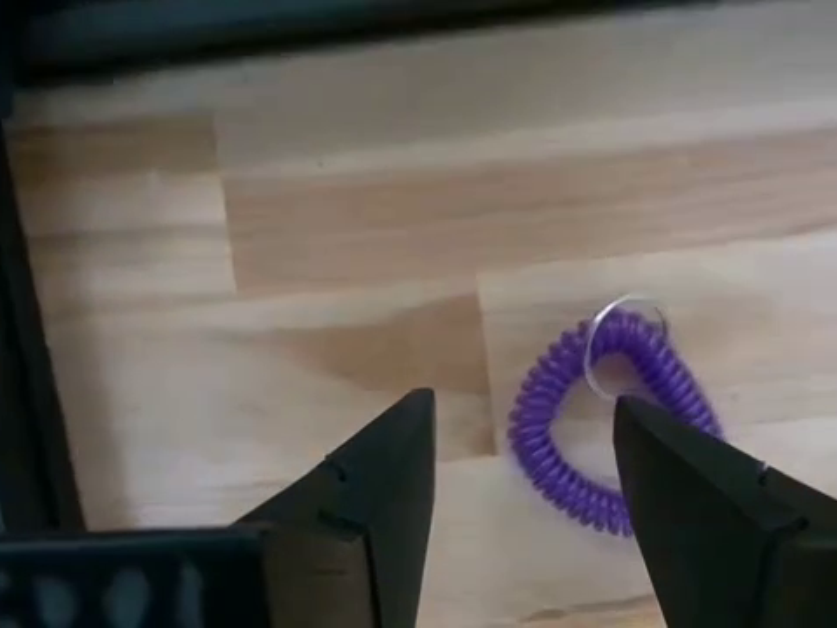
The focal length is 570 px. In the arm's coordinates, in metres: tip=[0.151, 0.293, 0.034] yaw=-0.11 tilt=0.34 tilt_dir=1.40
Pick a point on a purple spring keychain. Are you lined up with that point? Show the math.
Purple spring keychain: pixel (618, 332)
Where the gripper would land: (520, 396)
Gap right in the picture ≈ 0.023 m
Gap up in the picture ≈ 0.016 m
Picture right, in the arm's axes = (cos(yaw), sin(yaw)) = (cos(-0.11), sin(-0.11)) = (0.994, -0.110)
Picture up, in the arm's axes = (-sin(yaw), cos(yaw)) = (0.110, 0.994)
Move = gap right × picture right + gap up × picture up = 0.023 × (0.994, -0.110) + 0.016 × (0.110, 0.994) = (0.025, 0.013) m
New position = tip + move = (0.151, 0.293) + (0.025, 0.013) = (0.176, 0.306) m
Length of the move = √(0.025² + 0.013²) = 0.028 m
Lined up (within 0.02 m)? 0.028 ≥ 0.02, so no
